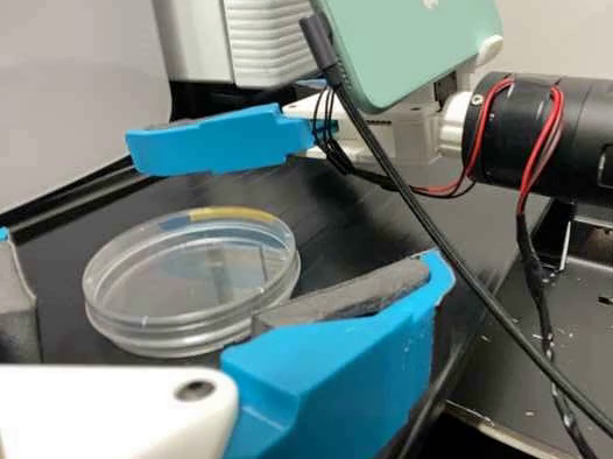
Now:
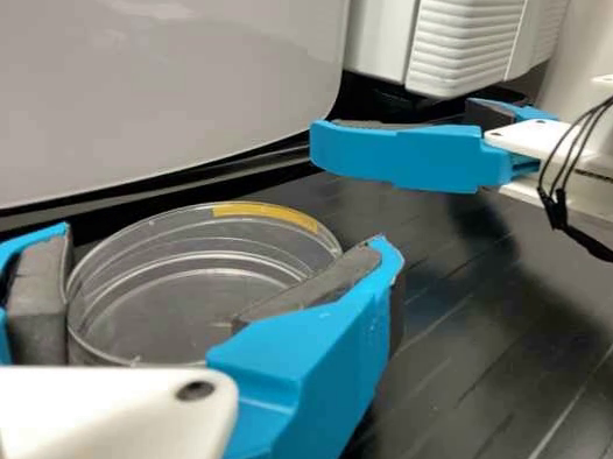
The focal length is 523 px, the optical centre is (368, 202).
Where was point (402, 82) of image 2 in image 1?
[232, 80]
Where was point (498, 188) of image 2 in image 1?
[304, 153]
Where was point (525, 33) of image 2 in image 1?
hidden
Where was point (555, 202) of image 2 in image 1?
[332, 150]
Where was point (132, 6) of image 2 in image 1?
out of view
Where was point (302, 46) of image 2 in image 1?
[114, 65]
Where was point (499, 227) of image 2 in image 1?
[330, 189]
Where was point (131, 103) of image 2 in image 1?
out of view
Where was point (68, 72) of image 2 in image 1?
out of view
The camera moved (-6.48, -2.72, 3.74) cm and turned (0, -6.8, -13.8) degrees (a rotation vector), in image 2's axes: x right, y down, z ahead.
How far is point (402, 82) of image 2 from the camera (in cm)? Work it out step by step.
Match in image 1: (232, 80)
Lens distortion: small
Without the rotation = (232, 80) rotated by (0, 6.8, 13.8) degrees = (328, 61)
Disparity in x = 328 - 402 = -74 px
Pixels from centre = 328 - 368 = -40 px
Depth = (focal length × move right - pixels from centre × move ahead) / disparity = (523 × (-6.48) - (-40) × 3.74) / (-74) = (-3389.04 - (-149.6)) / (-74) = -3239.44 / (-74) = 43.8 cm
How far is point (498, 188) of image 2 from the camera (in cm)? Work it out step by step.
Match in image 1: (304, 153)
Lens distortion: small
Without the rotation = (304, 153) rotated by (0, 6.8, 13.8) degrees = (379, 147)
Disparity in x = 379 - 498 = -119 px
Pixels from centre = 379 - 368 = 11 px
Depth = (focal length × move right - pixels from centre × move ahead) / disparity = (523 × (-6.48) - 11 × 3.74) / (-119) = (-3389.04 - 41.14) / (-119) = -3430.18 / (-119) = 28.8 cm
